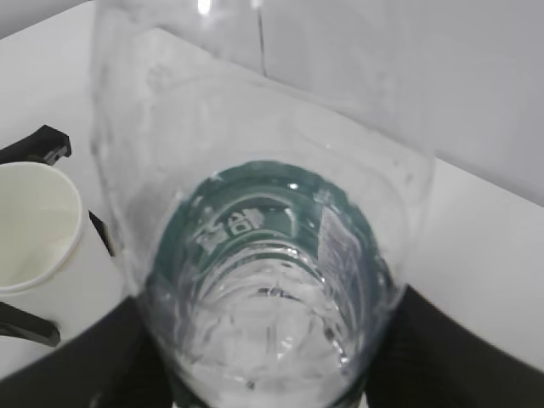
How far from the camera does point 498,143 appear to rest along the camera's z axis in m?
0.34

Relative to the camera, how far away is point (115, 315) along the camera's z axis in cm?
8.3

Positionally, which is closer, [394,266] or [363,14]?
[394,266]

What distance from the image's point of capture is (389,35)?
0.36 meters

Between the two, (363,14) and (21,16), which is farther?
(21,16)

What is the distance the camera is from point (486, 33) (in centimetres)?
29.3

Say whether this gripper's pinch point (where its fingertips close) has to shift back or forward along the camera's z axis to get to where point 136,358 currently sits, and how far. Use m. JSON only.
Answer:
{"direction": "back", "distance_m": 0.050}

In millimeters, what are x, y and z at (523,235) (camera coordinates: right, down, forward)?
(195, 36, 328)

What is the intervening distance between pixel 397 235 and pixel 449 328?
0.26 metres

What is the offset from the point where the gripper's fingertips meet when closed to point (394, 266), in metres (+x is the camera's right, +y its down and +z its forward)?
(0.094, 0.034, 0.198)

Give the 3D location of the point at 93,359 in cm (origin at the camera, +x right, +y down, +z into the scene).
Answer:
(-2.9, 2.8, 6.9)

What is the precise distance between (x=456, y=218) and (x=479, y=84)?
0.353 feet

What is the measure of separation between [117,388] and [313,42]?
15.16 inches

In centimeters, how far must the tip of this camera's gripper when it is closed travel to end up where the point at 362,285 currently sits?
2.9

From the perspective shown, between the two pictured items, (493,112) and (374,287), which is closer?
(374,287)

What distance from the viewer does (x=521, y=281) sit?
0.994ft

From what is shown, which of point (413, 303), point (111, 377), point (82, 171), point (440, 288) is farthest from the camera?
point (82, 171)

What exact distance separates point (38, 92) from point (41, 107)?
4.1 cm

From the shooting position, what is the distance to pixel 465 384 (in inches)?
2.40

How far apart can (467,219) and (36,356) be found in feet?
1.13

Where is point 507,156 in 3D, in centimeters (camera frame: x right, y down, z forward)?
(19.2, -2.6, 34.5)

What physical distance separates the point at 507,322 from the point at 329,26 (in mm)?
286

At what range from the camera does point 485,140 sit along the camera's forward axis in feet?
1.15

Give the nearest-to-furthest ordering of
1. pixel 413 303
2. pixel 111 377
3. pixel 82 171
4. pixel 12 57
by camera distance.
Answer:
pixel 111 377, pixel 413 303, pixel 82 171, pixel 12 57

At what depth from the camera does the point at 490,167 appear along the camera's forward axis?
364 mm

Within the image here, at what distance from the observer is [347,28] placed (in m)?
0.38

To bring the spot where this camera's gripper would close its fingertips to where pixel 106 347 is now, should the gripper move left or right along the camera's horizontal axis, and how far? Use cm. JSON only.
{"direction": "left", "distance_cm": 2.8}
